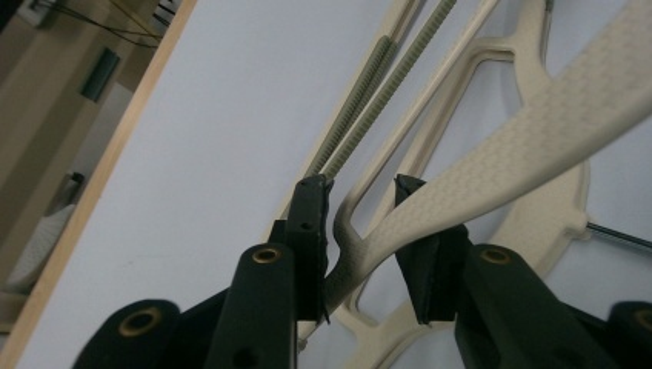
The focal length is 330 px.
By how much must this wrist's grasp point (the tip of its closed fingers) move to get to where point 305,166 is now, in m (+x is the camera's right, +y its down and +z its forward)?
(-0.023, -0.017, 0.091)

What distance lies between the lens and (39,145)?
3.597ft

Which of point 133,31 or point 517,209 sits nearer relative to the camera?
point 517,209

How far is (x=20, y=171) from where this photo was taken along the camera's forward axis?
41.84 inches

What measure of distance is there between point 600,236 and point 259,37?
280 millimetres

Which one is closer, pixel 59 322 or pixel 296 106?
pixel 296 106

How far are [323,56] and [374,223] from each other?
0.137m

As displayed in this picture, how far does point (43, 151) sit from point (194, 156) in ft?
3.901

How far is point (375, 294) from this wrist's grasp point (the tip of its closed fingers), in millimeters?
59

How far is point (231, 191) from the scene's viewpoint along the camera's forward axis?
0.751 feet

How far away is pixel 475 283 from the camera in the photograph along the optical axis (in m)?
0.066

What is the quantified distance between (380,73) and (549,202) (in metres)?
0.118

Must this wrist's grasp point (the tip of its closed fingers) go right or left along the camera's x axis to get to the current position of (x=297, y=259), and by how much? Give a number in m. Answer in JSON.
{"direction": "left", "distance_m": 0.017}

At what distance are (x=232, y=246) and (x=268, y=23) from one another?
0.204 metres

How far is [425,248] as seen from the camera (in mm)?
80

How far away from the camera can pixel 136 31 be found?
1312 millimetres

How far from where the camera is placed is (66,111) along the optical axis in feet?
3.780

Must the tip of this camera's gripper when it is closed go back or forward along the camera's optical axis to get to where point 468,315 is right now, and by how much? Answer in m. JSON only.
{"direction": "back", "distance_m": 0.041}

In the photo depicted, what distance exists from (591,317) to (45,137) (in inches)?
57.11

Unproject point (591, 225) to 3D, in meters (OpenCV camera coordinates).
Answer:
(0.097, 0.015, 0.120)

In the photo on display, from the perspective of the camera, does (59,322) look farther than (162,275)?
Yes

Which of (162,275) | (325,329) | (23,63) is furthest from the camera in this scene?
(23,63)

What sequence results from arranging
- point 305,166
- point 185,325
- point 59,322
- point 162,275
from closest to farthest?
point 185,325 → point 305,166 → point 162,275 → point 59,322

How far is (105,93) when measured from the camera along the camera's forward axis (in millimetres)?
1246

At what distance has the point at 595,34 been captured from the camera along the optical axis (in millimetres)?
146

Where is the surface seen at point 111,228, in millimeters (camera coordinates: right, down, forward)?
(-186, 39, 287)

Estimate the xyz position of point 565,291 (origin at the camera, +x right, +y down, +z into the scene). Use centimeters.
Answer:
(8.5, 3.8, 11.7)
